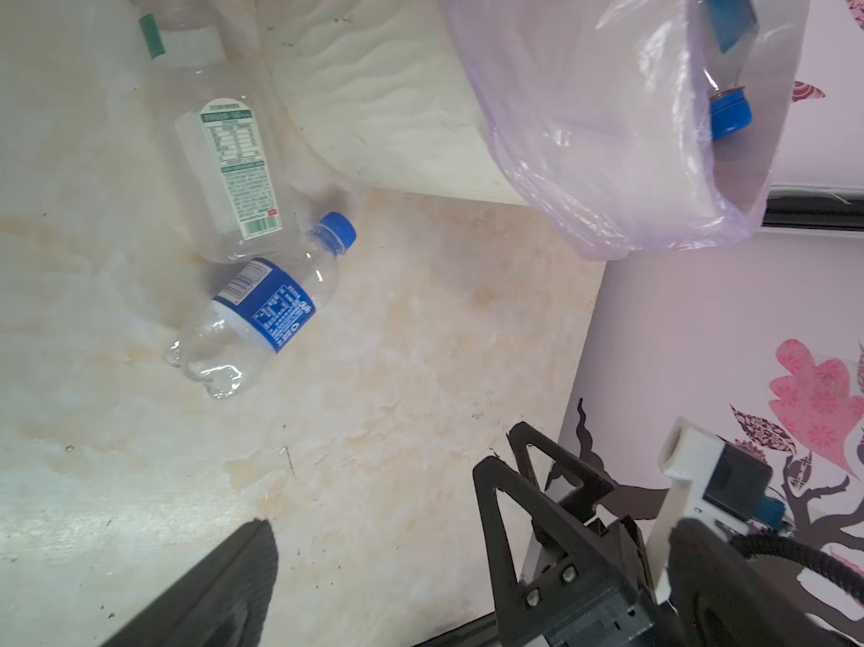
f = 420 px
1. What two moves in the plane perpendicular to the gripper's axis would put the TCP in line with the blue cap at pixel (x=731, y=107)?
right 7.0 in and up 2.9 in
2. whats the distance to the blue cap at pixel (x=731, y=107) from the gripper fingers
roughly 12.2 in
